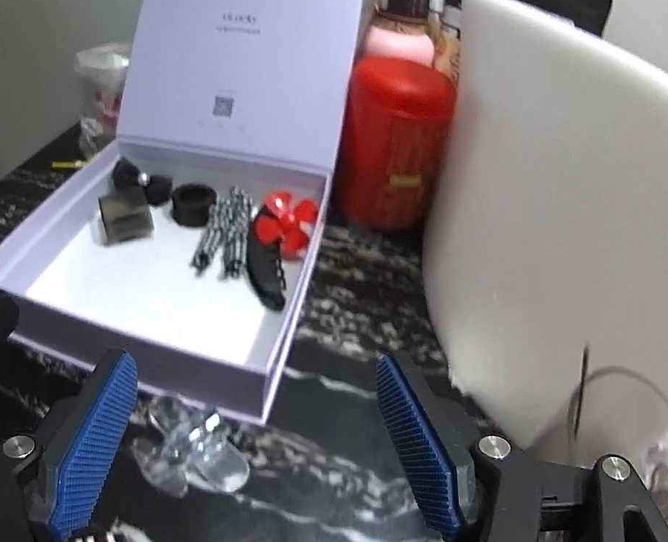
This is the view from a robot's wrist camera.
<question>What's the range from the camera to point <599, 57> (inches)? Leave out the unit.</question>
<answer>7.0</answer>
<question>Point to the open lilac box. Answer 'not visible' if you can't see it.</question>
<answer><150, 344></answer>
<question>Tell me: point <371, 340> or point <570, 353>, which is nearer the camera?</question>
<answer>point <570, 353></answer>
